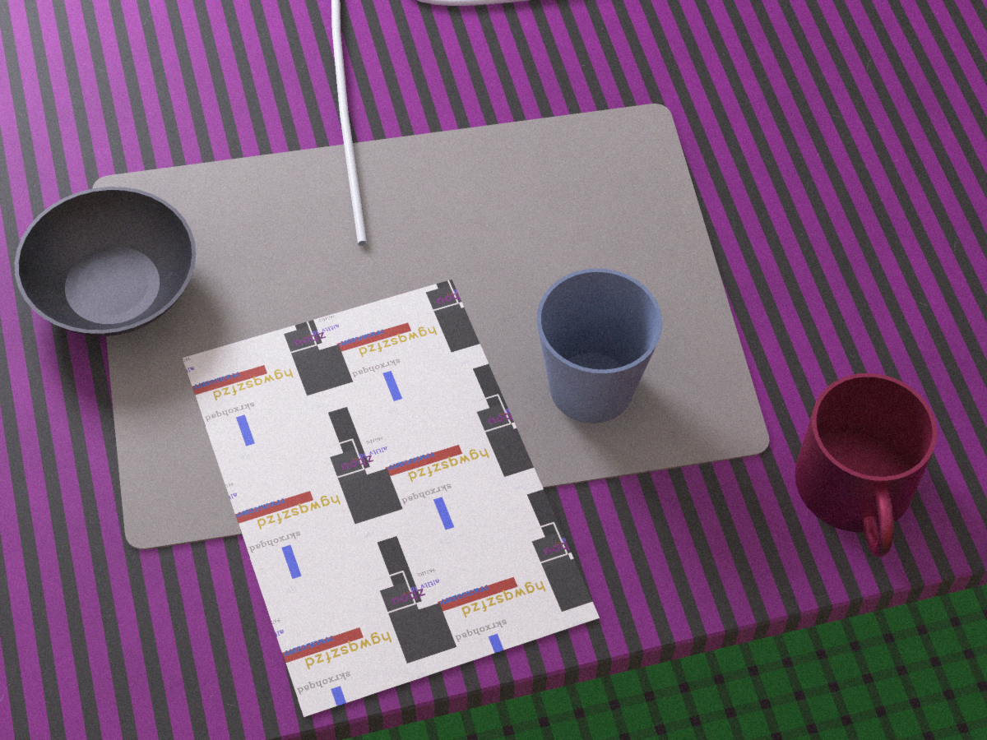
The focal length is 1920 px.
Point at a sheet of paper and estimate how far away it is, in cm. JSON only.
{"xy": [384, 496], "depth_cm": 135.3}
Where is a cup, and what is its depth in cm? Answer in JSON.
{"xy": [596, 338], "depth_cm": 140.4}
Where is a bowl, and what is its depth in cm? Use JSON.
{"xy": [105, 261], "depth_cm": 145.0}
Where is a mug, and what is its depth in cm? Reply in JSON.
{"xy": [865, 443], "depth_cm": 138.2}
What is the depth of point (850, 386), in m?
1.34
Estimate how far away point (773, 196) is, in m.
1.50
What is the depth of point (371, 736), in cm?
220.0
